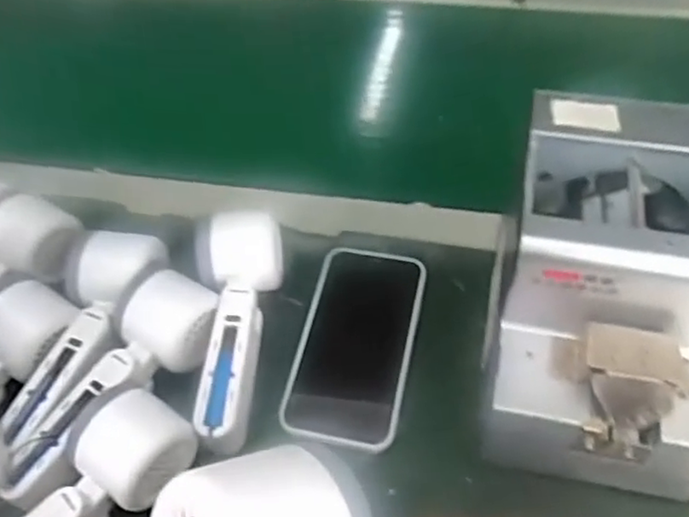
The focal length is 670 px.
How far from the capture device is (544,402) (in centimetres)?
34.5

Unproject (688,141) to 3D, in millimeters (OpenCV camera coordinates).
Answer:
(183, -62, 353)

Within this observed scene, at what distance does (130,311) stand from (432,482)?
21.9 cm

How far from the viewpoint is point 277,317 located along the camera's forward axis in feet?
1.526

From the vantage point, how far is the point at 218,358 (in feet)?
1.364

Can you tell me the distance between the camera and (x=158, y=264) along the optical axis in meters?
0.467

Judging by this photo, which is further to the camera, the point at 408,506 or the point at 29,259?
the point at 29,259

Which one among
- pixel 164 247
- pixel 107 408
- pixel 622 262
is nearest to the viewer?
pixel 622 262

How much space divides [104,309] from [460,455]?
0.248 meters

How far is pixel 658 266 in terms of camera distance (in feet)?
1.035

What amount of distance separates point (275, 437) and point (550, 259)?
0.197 m

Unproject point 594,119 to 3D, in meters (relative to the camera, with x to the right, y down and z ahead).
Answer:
(0.139, -0.077, 0.369)

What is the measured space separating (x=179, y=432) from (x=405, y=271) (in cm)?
19.0

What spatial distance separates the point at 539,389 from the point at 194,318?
0.707 ft

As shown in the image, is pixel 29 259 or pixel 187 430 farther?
pixel 29 259

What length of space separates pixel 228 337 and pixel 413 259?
0.147 meters

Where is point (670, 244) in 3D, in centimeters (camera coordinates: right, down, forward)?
(15.5, -0.7, 31.5)

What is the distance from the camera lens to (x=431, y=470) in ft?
1.346

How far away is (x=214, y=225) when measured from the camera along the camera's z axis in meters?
0.451

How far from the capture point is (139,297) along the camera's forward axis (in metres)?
0.433

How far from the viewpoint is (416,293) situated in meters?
0.468

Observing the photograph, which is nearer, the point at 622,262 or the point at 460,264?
the point at 622,262

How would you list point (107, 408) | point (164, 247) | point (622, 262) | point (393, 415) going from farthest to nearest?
1. point (164, 247)
2. point (393, 415)
3. point (107, 408)
4. point (622, 262)
